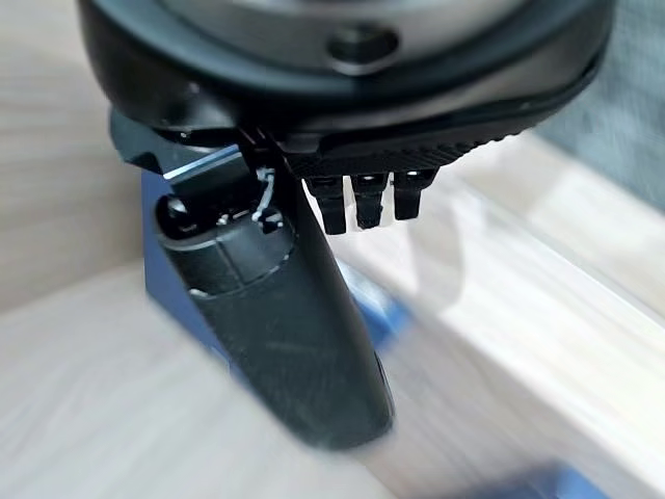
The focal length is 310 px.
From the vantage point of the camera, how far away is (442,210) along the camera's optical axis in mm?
234

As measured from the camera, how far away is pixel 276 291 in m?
0.066

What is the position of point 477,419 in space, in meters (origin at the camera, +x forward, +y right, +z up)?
(0.308, 0.144, -0.156)

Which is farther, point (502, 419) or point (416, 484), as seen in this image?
point (416, 484)

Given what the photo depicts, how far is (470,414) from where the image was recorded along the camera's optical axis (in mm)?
310

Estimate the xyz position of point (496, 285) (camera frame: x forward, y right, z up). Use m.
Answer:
(0.238, 0.125, -0.019)

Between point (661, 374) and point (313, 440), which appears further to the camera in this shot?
point (661, 374)

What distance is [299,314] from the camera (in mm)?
70

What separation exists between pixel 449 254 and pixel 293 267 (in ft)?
0.681

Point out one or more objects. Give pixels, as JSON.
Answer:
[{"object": "blue folder", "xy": [171, 281]}]

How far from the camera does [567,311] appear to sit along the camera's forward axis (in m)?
0.219

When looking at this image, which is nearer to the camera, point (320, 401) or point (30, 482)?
point (320, 401)

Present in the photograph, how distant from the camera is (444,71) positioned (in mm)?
46

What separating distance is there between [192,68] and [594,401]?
1.050ft

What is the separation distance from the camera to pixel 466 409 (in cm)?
31.1

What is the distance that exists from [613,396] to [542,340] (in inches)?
2.42

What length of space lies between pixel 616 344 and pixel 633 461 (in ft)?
0.330

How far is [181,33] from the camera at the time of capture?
0.136 ft
